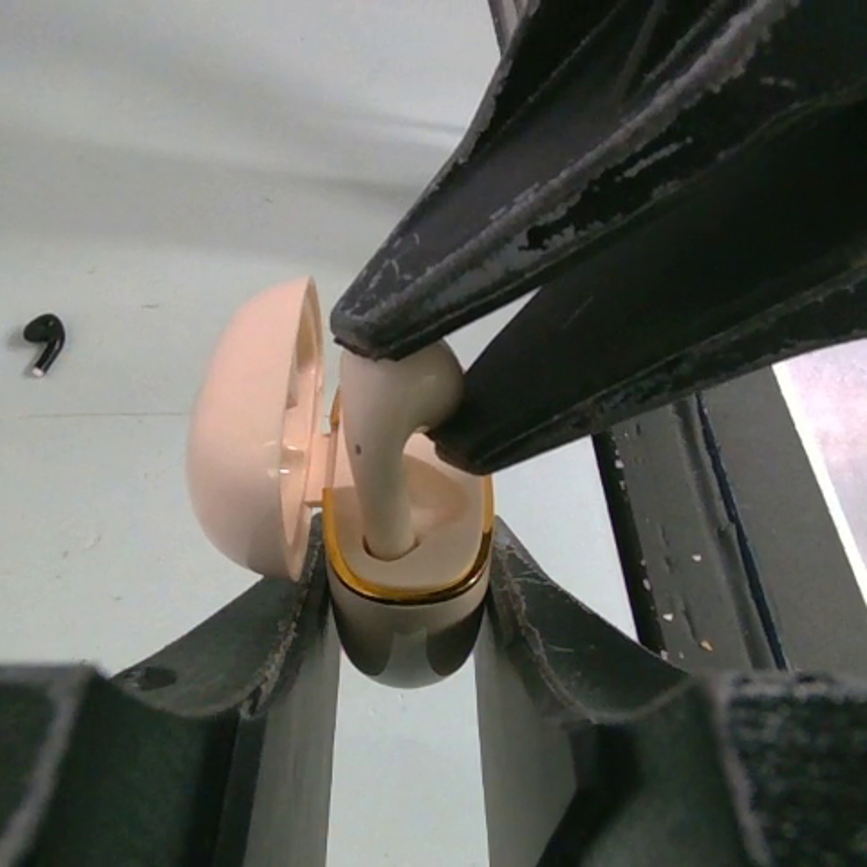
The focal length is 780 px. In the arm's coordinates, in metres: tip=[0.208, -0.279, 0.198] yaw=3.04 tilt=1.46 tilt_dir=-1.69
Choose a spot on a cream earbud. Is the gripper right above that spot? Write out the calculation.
Cream earbud: pixel (398, 392)
Going straight down, the gripper lands at: (414, 533)
Offset right in the image ≈ -0.014 m
Offset up in the image ≈ -0.015 m, ignoring height (the point only appears above the landing spot because of the viewpoint)
Image right, in the arm's axes = (cos(yaw), sin(yaw)) = (cos(3.04), sin(3.04)) = (-0.995, 0.101)
Image up, in the arm's axes = (-sin(yaw), cos(yaw)) = (-0.101, -0.995)
Move = offset right × image right + offset up × image up = -0.014 × (-0.995, 0.101) + (-0.015) × (-0.101, -0.995) = (0.015, 0.014) m
New position = tip + move = (0.208, -0.279) + (0.015, 0.014) = (0.223, -0.265) m
Length of the move = √(0.015² + 0.014²) = 0.021 m
Lined up (within 0.02 m)? 0.021 ≥ 0.02, so no
